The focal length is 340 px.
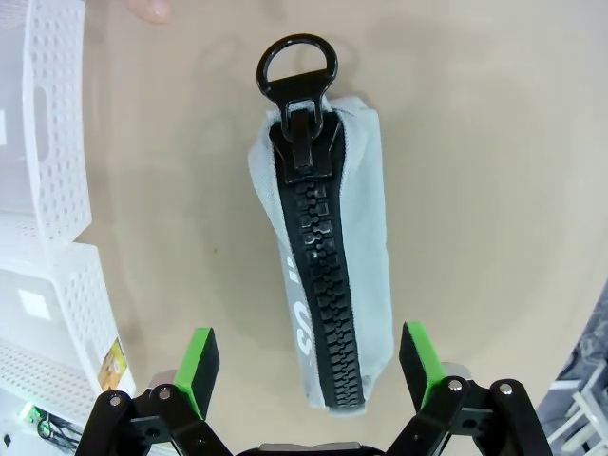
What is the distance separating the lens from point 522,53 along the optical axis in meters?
0.184

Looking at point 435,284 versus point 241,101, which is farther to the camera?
point 435,284

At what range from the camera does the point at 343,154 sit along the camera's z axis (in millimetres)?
153

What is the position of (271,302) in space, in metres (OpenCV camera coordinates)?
(-0.030, 0.056, 0.279)

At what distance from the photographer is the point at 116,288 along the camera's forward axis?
0.288 metres

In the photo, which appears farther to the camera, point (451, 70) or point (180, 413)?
point (451, 70)

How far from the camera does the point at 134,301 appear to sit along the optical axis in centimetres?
29.2

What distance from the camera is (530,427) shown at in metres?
0.067

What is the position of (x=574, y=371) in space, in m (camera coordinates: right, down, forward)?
(1.499, 0.773, 1.411)

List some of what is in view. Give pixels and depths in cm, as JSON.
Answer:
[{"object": "tabletop", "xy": [494, 143], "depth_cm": 21.3}]

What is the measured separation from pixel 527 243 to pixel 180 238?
28.0 centimetres

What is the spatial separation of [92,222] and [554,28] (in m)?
0.403

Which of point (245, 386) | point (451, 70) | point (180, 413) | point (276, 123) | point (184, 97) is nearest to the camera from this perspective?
point (180, 413)

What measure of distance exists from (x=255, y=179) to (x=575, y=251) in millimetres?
275

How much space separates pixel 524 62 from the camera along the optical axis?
18.6 centimetres

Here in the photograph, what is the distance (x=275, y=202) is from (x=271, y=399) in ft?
0.835

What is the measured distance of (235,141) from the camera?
0.748ft

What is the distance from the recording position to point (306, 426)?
346mm
